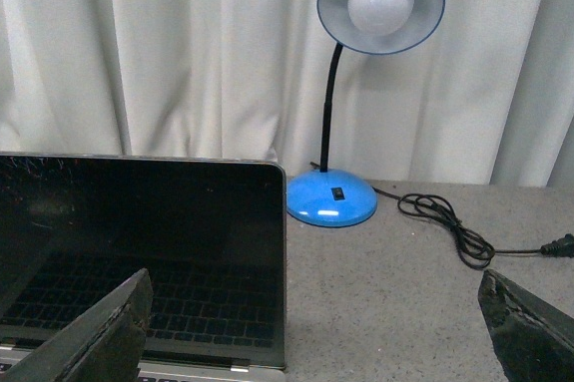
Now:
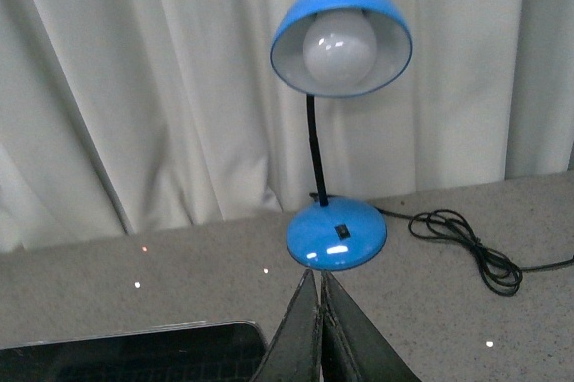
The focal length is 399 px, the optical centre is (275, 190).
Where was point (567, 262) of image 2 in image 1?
[535, 251]
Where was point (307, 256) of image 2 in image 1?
[300, 213]
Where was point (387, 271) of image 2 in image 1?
[372, 235]
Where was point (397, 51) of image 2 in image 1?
[427, 17]
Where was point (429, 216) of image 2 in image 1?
[418, 199]
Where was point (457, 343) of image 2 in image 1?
[428, 297]
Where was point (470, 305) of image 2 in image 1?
[444, 272]
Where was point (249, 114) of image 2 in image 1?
[272, 70]
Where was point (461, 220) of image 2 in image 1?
[446, 205]
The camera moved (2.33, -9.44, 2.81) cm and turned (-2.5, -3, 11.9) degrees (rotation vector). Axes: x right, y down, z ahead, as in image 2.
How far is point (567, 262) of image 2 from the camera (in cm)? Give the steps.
Same point in image 1: (535, 251)
Lens distortion: small
With the camera's turn undone = (535, 251) rotated by (2.5, 3, -11.9) degrees = (570, 176)
Parallax in y = 176 - 262 = -86 px
Pixels from centre = 176 - 190 = -14 px
Depth = (focal length * move down - pixels from centre * move ahead) / parallax = (399 * (-9.44) - (-14) * 2.81) / (-86) = (-3766.56 - (-39.34)) / (-86) = -3727.22 / (-86) = 43.3 cm
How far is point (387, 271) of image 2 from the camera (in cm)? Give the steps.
Same point in image 1: (372, 235)
Lens distortion: small
With the camera's turn undone = (372, 235) rotated by (2.5, 3, -11.9) degrees = (399, 195)
Parallax in y = 195 - 271 = -76 px
Pixels from centre = 195 - 190 = 5 px
Depth = (focal length * move down - pixels from centre * move ahead) / parallax = (399 * (-9.44) - 5 * 2.81) / (-76) = (-3766.56 - 14.05) / (-76) = -3780.61 / (-76) = 49.7 cm
